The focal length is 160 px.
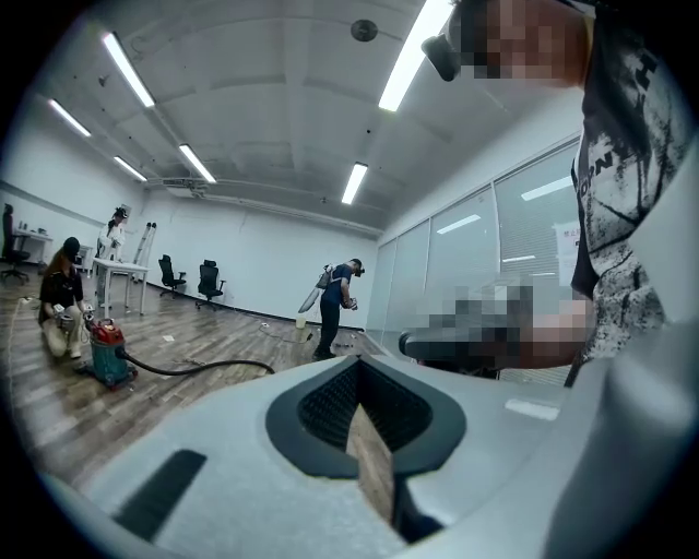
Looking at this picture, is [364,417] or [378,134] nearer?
[364,417]

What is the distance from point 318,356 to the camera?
2.245m

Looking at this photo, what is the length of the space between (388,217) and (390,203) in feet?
1.419

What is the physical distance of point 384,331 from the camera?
323.9cm

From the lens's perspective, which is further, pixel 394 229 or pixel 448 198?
pixel 394 229

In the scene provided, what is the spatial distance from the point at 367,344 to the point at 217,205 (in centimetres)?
536.9

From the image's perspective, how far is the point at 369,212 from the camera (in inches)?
175.84

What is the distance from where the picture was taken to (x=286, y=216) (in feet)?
13.543

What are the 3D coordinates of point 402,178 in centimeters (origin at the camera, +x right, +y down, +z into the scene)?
(103.4, -221.8, 325.0)

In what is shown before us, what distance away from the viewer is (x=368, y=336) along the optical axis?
13.146 feet

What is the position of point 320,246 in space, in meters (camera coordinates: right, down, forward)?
(-0.936, -0.879, 4.333)

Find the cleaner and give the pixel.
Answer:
[109, 355]

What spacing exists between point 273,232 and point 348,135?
9.553ft

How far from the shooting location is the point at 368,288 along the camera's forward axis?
14.974 ft

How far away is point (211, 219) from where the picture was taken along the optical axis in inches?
140.11

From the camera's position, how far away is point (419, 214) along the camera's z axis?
8.899 ft

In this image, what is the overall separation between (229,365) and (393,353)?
2463mm

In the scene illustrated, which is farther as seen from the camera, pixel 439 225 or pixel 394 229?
pixel 394 229
